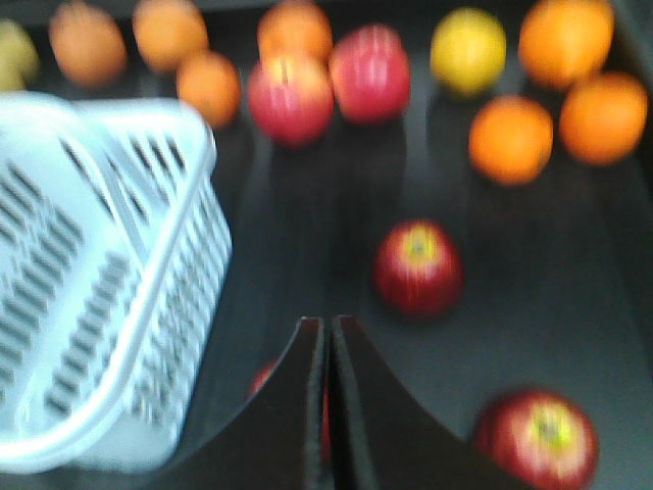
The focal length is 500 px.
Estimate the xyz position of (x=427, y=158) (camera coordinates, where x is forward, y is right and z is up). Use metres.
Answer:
(0.534, 0.106, 0.074)

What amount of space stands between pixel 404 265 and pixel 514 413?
0.394 ft

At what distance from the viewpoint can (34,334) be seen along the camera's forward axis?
0.44 metres

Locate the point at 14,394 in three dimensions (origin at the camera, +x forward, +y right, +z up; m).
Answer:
(0.416, -0.251, -0.133)

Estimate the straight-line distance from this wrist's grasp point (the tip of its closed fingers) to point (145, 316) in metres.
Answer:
0.20

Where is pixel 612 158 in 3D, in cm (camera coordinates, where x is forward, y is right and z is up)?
(49.4, 27.4, 6.8)

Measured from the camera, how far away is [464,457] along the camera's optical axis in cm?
6.6

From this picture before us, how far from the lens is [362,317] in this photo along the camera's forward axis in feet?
1.42

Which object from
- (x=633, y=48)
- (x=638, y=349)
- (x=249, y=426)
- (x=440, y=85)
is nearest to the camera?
(x=249, y=426)

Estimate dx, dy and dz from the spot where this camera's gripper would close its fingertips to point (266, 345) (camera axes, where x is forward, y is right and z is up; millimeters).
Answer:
(307, -49, -67)

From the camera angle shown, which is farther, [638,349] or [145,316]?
[638,349]

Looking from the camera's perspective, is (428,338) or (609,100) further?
(609,100)

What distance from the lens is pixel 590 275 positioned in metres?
0.42

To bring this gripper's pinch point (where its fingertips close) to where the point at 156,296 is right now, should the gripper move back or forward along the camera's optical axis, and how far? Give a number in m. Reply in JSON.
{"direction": "forward", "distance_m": 0.185}

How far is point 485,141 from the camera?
467 millimetres

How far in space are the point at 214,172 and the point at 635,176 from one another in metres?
0.42

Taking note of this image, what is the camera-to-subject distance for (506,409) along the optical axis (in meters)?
0.31

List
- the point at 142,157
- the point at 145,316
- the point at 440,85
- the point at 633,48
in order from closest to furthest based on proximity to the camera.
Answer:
the point at 145,316
the point at 142,157
the point at 633,48
the point at 440,85

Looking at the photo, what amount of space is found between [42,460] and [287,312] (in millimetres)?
223

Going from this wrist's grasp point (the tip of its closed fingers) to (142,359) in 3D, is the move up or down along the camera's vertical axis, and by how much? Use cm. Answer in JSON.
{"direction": "down", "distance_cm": 4.5}

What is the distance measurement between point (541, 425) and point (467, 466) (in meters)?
0.27

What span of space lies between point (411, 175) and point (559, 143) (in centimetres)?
15.0

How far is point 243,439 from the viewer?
71 millimetres

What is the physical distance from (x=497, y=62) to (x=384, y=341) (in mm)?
325

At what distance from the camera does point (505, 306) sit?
1.378 feet

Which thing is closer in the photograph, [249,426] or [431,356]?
[249,426]

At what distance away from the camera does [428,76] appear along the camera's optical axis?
0.62m
